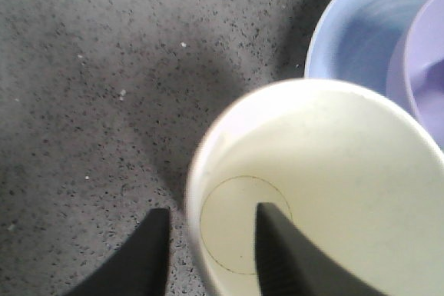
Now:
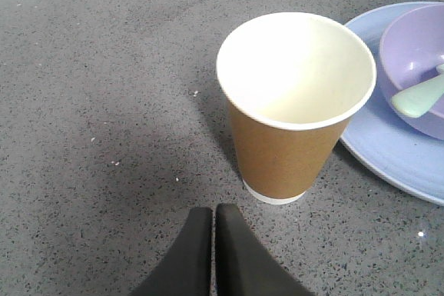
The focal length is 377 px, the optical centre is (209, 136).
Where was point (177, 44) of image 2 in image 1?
[83, 2]
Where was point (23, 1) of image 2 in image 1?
out of view
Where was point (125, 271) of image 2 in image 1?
out of view
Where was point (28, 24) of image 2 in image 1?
out of view
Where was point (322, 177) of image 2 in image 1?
hidden
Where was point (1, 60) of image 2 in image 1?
out of view
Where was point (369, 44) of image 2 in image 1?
[372, 20]
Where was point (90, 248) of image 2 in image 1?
out of view
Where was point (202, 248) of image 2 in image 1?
on the gripper
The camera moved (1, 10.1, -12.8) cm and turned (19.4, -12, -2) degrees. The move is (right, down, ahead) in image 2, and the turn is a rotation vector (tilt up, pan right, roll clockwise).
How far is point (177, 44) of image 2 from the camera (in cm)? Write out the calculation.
In image 1: (83, 2)
Lens distortion: small
Without the rotation = (83, 2) rotated by (-19.4, 12, 2) degrees = (174, 135)
Parallax in y = 135 - 44 = 91 px
Pixels from centre = 135 - 136 = -1 px
Depth = (focal length * move down - pixels from centre * move ahead) / parallax = (377 * 10.1 - (-1) * (-12.8)) / 91 = (3807.7 - 12.8) / 91 = 3794.9 / 91 = 41.7 cm
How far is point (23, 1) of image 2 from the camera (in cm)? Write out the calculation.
In image 1: out of view, so can't triangulate
Depth by eye: about 48.3 cm
